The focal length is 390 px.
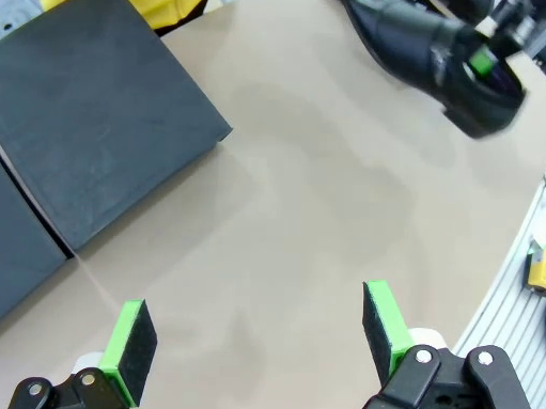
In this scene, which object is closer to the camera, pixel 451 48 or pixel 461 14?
pixel 451 48

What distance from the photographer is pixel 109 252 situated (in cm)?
40.6

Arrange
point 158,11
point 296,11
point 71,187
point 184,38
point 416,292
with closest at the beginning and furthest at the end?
point 71,187, point 416,292, point 184,38, point 296,11, point 158,11

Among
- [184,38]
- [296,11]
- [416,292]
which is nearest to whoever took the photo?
[416,292]

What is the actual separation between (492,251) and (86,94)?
1.909 ft

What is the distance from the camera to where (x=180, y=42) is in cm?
52.1

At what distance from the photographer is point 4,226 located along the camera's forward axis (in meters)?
0.31

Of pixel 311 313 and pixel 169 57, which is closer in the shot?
pixel 169 57

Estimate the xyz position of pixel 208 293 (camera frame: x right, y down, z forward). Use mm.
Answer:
(-70, 98, 418)

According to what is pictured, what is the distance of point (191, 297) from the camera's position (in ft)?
1.35

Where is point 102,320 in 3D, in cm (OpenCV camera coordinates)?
(-18.3, 12.8, 38.0)

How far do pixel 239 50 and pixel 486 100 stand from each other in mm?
347

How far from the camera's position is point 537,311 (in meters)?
0.67

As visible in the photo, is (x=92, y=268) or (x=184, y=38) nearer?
(x=92, y=268)

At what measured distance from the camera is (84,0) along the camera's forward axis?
1.220 feet

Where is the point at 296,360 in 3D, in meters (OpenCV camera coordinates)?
(0.028, 0.176, 0.414)

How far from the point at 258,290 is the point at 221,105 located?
0.24 meters

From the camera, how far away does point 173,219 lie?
0.44 metres

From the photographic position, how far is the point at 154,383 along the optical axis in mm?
371

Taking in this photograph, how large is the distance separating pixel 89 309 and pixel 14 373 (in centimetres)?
12.2

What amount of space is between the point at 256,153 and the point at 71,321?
30.2 centimetres

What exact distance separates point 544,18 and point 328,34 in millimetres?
355

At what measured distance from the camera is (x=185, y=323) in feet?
1.32
